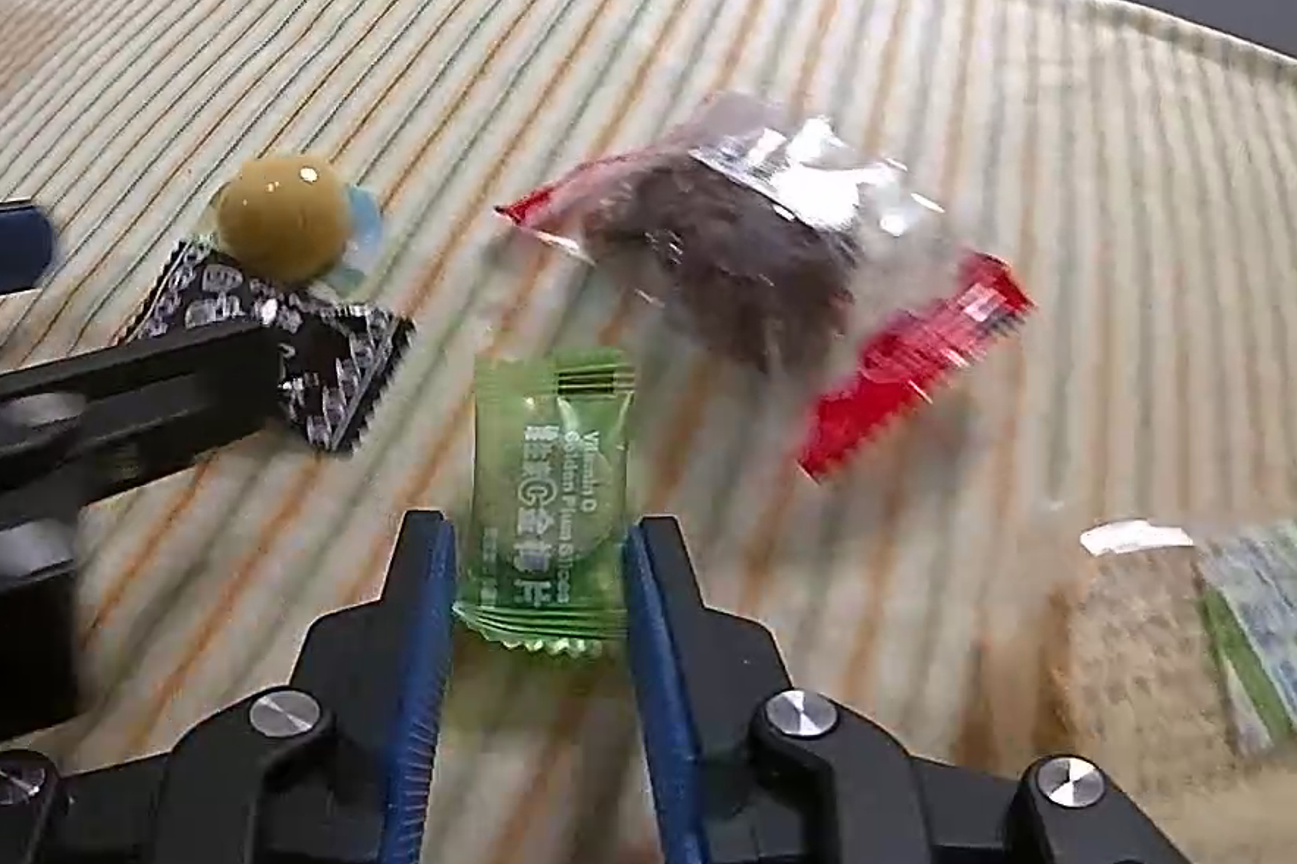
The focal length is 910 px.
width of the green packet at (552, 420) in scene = 0.02m.
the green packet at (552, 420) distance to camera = 0.13m.
